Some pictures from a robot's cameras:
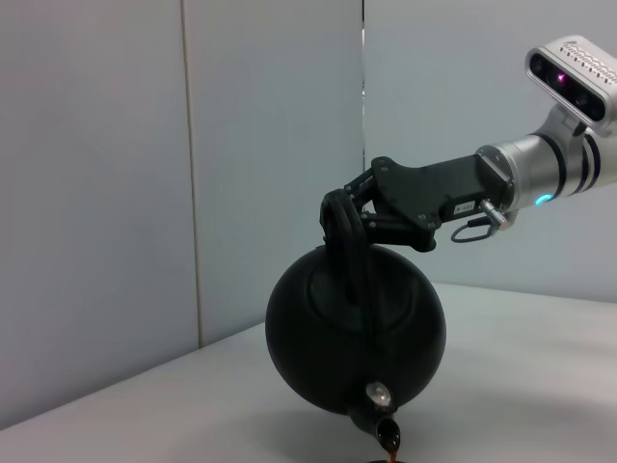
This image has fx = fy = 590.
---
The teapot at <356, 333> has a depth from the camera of 36.7 cm.
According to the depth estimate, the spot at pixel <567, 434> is 44.0 cm from the camera.
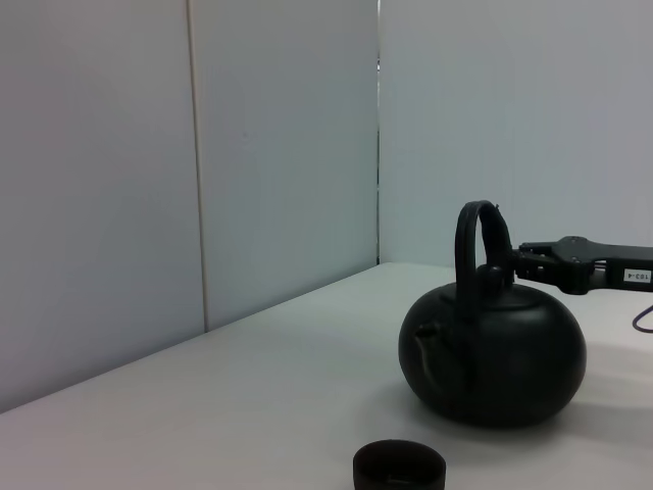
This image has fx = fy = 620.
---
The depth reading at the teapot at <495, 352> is 40.3 cm.
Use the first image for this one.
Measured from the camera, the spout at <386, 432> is 34.6 cm away.
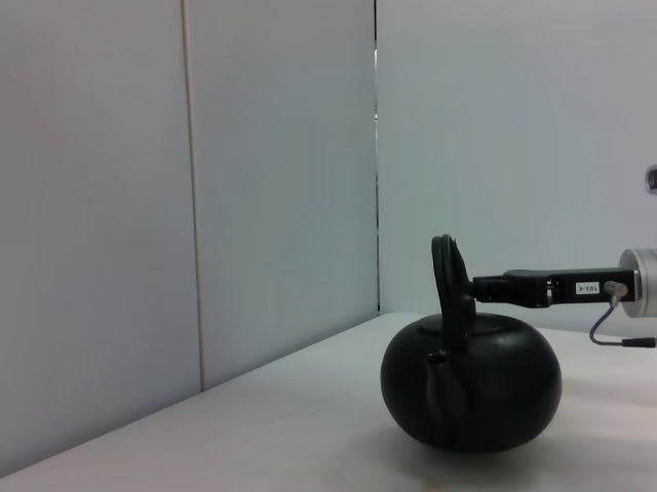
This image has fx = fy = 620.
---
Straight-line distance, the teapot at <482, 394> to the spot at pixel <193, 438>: 26.0 cm.
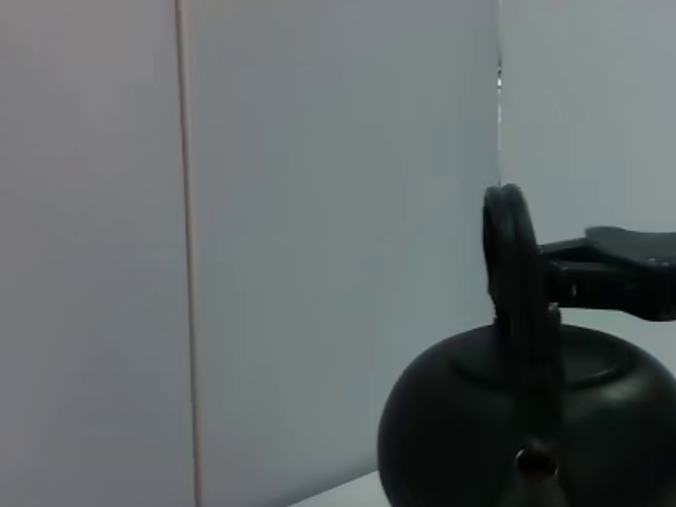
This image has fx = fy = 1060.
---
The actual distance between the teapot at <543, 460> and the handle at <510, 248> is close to 7.7 cm.
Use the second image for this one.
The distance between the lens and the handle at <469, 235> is 42.6 cm.
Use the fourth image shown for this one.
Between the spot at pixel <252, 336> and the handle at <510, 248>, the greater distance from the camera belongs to the spot at pixel <252, 336>.
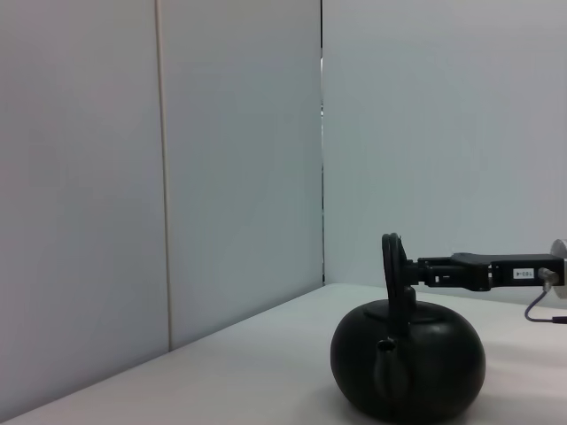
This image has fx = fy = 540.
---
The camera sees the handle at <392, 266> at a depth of 44.6 cm.
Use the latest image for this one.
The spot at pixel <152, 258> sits 62.8 cm from the camera.
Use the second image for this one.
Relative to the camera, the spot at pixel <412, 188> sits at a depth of 96.1 cm.
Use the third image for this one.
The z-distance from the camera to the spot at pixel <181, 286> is 62.7 cm.
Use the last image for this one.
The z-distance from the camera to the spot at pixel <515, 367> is 57.5 cm.
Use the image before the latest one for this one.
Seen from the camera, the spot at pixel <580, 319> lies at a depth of 94.5 cm.
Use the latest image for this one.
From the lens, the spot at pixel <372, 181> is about 93.2 cm away.
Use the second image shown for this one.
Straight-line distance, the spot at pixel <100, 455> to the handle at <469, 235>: 29.0 cm.
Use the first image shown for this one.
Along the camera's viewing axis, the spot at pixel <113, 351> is 56.9 cm out.
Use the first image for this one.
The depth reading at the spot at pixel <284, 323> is 38.5 cm.
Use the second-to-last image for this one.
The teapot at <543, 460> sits 37.4 cm from the camera.
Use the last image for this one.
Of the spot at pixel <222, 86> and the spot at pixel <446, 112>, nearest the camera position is the spot at pixel <222, 86>.
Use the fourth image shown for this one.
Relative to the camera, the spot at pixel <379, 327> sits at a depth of 81.7 cm.
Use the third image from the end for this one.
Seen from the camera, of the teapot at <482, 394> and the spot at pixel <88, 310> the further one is the spot at pixel <88, 310>.
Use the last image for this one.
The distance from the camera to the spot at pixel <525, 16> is 77.9 cm.
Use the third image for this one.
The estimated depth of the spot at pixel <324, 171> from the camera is 83.6 cm.
